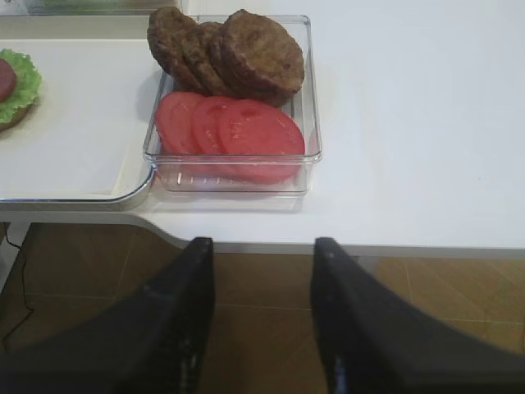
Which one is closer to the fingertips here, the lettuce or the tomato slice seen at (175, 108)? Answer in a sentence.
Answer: For the lettuce versus the tomato slice seen at (175, 108), the item nearer the tool tip is the tomato slice.
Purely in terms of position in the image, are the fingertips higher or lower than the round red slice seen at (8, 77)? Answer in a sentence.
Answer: The fingertips are lower in the image.
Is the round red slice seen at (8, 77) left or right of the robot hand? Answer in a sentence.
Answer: With respect to the fingers, the round red slice seen at (8, 77) is located on the left.
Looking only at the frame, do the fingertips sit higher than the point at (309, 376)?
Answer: Yes.
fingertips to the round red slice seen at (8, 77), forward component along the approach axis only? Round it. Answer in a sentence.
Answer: The approach-axis offset between the TCP and the round red slice seen at (8, 77) is 28 centimeters.
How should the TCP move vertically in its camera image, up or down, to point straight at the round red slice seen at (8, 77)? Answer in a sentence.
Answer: Going by the hand-eye camera, the hand must shift toward the round red slice seen at (8, 77) up.
